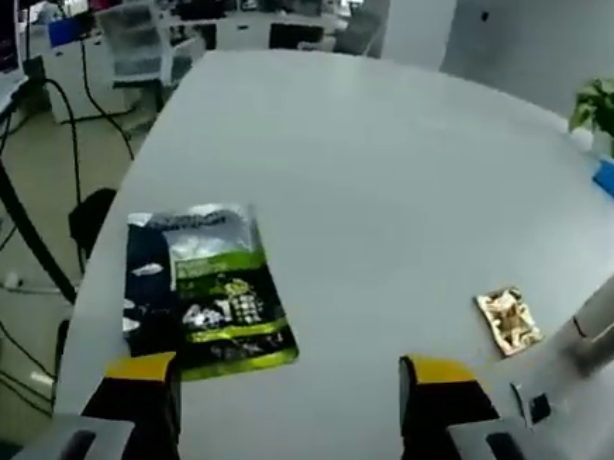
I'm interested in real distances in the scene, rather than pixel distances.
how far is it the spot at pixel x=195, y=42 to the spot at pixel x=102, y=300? Approximately 199.9 centimeters.
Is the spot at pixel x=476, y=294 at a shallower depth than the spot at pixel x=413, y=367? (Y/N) N.
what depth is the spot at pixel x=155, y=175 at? Approximately 30.1 centimeters.
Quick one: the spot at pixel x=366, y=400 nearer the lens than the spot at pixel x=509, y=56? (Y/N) Y.
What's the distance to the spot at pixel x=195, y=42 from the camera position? The spot at pixel x=195, y=42 sits about 159.7 centimeters away.
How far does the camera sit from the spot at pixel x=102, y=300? Depth: 18.5 centimeters.
